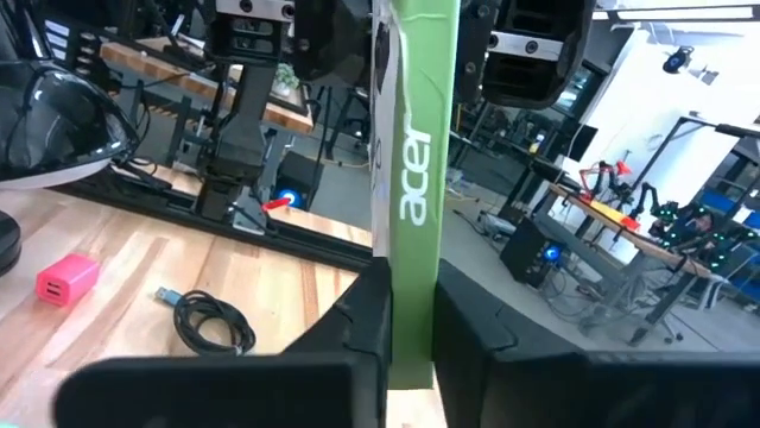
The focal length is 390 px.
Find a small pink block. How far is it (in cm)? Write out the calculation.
Location: (65, 283)
Edge pixels: (54, 264), (82, 295)
Size in pixels = sqrt((82 - 54)^2 + (295 - 264)^2) = 42 px
Physical size ≈ 4.0 cm
Depth = focal length * physical size / size in pixels = 390 * 4.0 / 42 = 37.1 cm
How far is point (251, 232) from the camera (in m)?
0.604
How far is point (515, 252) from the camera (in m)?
3.456
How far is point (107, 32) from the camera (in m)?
1.392
